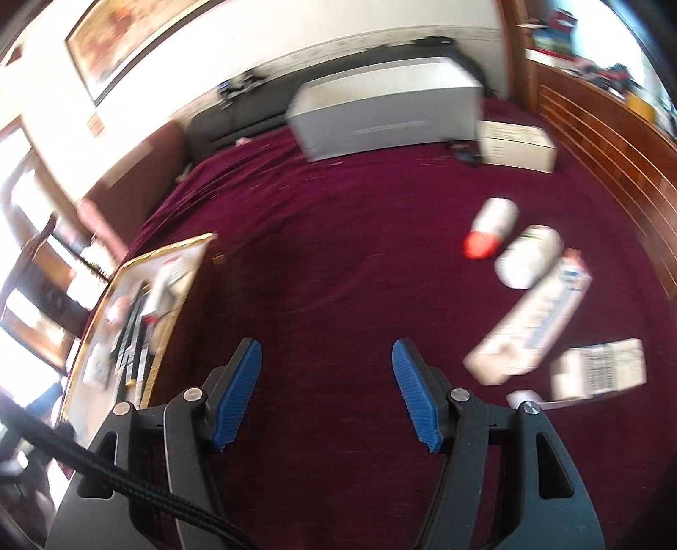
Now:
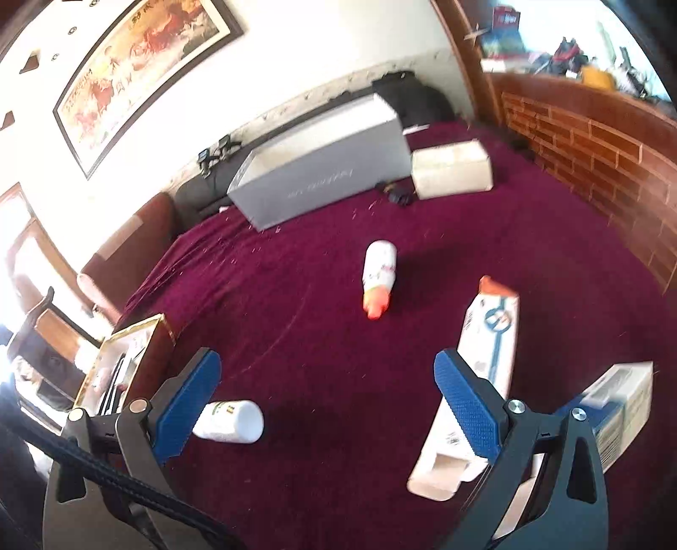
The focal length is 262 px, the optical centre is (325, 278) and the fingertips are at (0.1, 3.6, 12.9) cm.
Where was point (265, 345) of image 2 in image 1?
[348, 274]
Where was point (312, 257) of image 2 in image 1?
[387, 194]
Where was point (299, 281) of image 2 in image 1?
[377, 215]
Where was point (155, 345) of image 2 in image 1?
[197, 269]
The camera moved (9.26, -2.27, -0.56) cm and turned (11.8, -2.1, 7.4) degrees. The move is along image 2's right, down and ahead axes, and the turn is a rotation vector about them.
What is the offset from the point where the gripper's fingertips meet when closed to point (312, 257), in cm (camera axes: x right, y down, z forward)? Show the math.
Same point in image 1: (387, 194)
Lens distortion: small
With the camera's turn undone = (387, 194) rotated by (-11.8, 2.1, -7.4) degrees = (387, 242)
Disparity in x = 387 − 312 = 75 px
Pixels from centre = 387 − 325 = 62 px
Depth = (focal length × move right − pixels from centre × move ahead) ÷ disparity = (262 × 9.26 − 62 × (-0.56)) ÷ 75 = (2426.12 − (-34.72)) ÷ 75 = 2460.84 ÷ 75 = 32.8 cm
Right of the camera = (x − centre x) × depth ÷ focal length = (312 − 325) × 32.8 ÷ 262 = -1.6 cm
Down from the camera = (y − centre y) × depth ÷ focal length = (257 − 278) × 32.8 ÷ 262 = -2.6 cm
From the fingertips = (right, down, depth) − fingertips = (-1.6, -2.6, 32.8) − (0.1, 3.6, 12.9) = (-1.7, -6.2, 19.9) cm
If I closed now, would that point be between the fingertips? no
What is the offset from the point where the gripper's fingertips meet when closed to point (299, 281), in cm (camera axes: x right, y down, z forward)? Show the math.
Same point in image 1: (377, 215)
Lens distortion: small
With the camera's turn undone = (377, 215) rotated by (-11.8, 2.1, -7.4) degrees = (380, 263)
Disparity in x = 380 − 299 = 81 px
Pixels from centre = 380 − 325 = 55 px
Depth = (focal length × move right − pixels from centre × move ahead) ÷ disparity = (262 × 9.26 − 55 × (-0.56)) ÷ 81 = (2426.12 − (-30.8)) ÷ 81 = 2456.92 ÷ 81 = 30.3 cm
Right of the camera = (x − centre x) × depth ÷ focal length = (299 − 325) × 30.3 ÷ 262 = -3.0 cm
Down from the camera = (y − centre y) × depth ÷ focal length = (281 − 278) × 30.3 ÷ 262 = 0.3 cm
From the fingertips = (right, down, depth) − fingertips = (-3.0, 0.3, 30.3) − (0.1, 3.6, 12.9) = (-3.1, -3.3, 17.4) cm
If I closed now, would that point be between the fingertips? no
